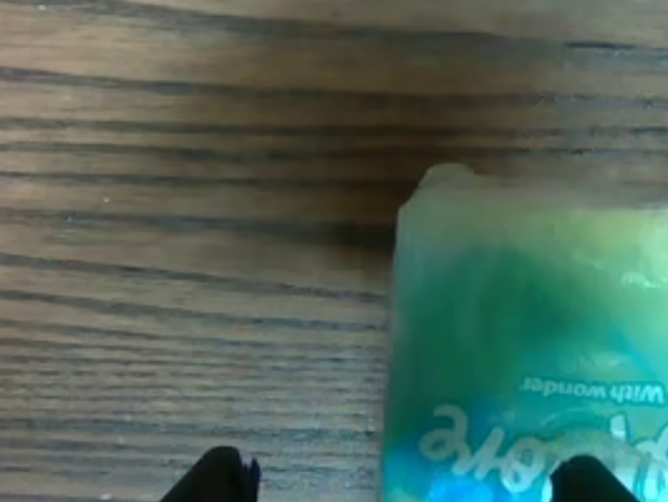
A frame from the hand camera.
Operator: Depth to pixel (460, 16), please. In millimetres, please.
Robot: approximately 118 millimetres
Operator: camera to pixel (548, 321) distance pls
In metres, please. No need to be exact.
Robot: approximately 0.09 metres
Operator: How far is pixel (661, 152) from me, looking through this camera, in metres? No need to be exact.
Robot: approximately 0.12 metres
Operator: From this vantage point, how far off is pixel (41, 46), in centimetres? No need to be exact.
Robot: approximately 13 centimetres
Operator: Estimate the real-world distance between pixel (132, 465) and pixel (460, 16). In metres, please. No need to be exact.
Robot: approximately 0.09 metres
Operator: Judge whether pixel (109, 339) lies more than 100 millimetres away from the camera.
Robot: yep
